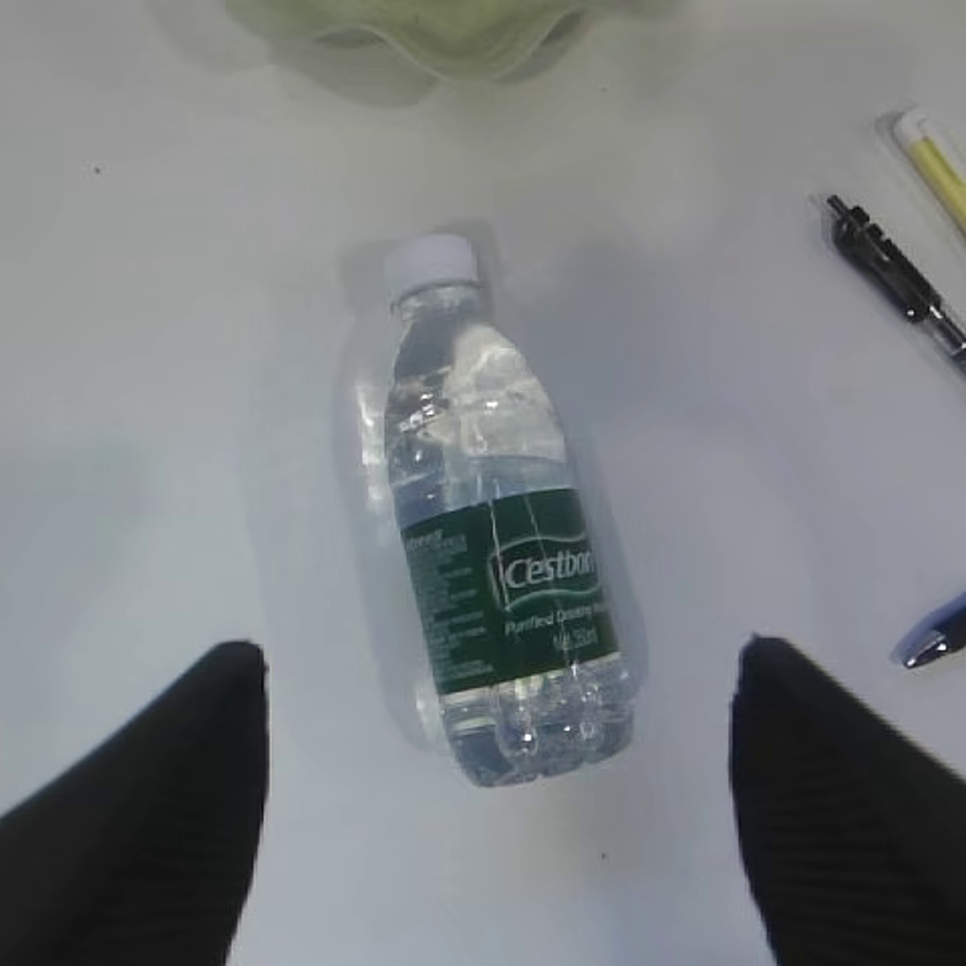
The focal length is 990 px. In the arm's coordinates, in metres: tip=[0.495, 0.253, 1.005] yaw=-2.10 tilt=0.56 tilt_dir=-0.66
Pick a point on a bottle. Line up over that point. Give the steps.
Bottle: pixel (530, 673)
Spot straight below the gripper: (442, 665)
Offset right in the picture ≈ 0.026 m
Offset up in the picture ≈ -0.002 m
Picture right, in the arm's axes = (cos(yaw), sin(yaw)) = (cos(-2.10), sin(-2.10)) = (-0.505, -0.863)
Picture up, in the arm's axes = (-sin(yaw), cos(yaw)) = (0.863, -0.505)
Move = offset right * picture right + offset up * picture up = 0.026 * (-0.505, -0.863) + (-0.002) * (0.863, -0.505) = (-0.015, -0.021) m
Goal = tip + move = (0.495, 0.253) + (-0.015, -0.021) = (0.480, 0.232) m
Distance to move = sqrt((-0.015)^2 + (-0.021)^2) = 0.026 m
Lined up to begin with (within 0.02 m)? 0.026 >= 0.02, so no
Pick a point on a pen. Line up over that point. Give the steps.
Pen: pixel (860, 240)
Spot straight below the gripper: (442, 665)
Offset right in the picture ≈ 0.156 m
Offset up in the picture ≈ 0.157 m
Picture right, in the arm's axes = (cos(yaw), sin(yaw)) = (cos(-2.10), sin(-2.10)) = (-0.505, -0.863)
Picture up, in the arm's axes = (-sin(yaw), cos(yaw)) = (0.863, -0.505)
Move = offset right * picture right + offset up * picture up = 0.156 * (-0.505, -0.863) + 0.157 * (0.863, -0.505) = (0.057, -0.214) m
Goal = tip + move = (0.495, 0.253) + (0.057, -0.214) = (0.552, 0.039) m
Distance to move = sqrt(0.057^2 + (-0.214)^2) = 0.221 m
Lined up to begin with (within 0.02 m)? 0.221 >= 0.02, so no
